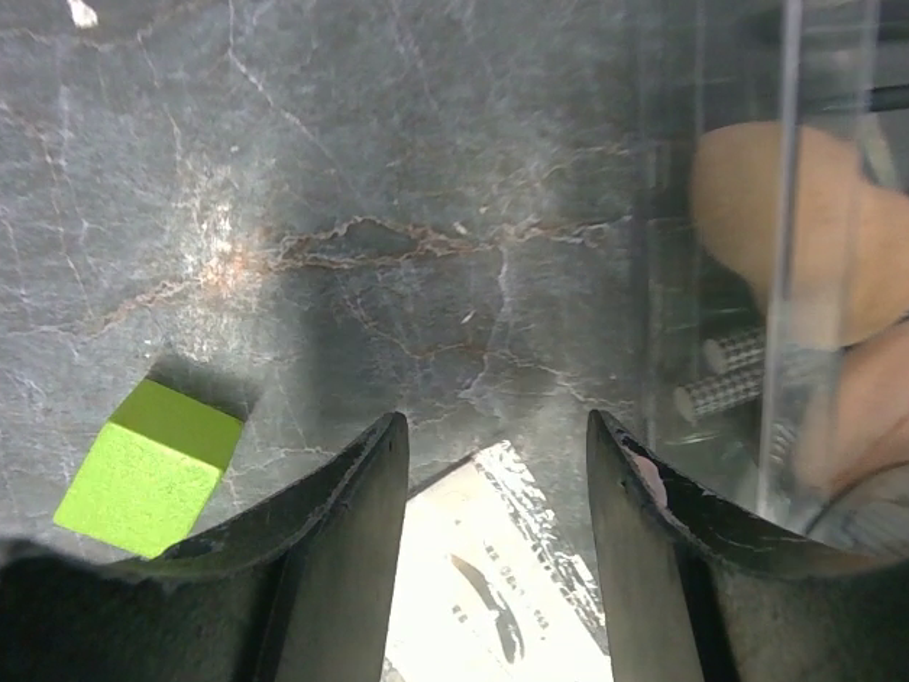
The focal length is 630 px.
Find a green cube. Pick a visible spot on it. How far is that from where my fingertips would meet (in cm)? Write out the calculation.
Where the fingertips would meet: pixel (494, 427), depth ≈ 14.9 cm
Green cube: pixel (158, 456), depth ≈ 12.3 cm
Ahead = object depth - fingertip depth = 12.3 - 14.9 = -2.6 cm
Right of the fingertips ≈ -6.6 cm
Down from the fingertips ≈ 0.3 cm
Distance = √(ahead² + right² + down²) = √((-2.6)² + (-6.6)² + 0.3²) = 7.1 cm
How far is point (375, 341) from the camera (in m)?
0.152
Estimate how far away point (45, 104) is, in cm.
12.2
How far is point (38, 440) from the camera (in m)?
0.140
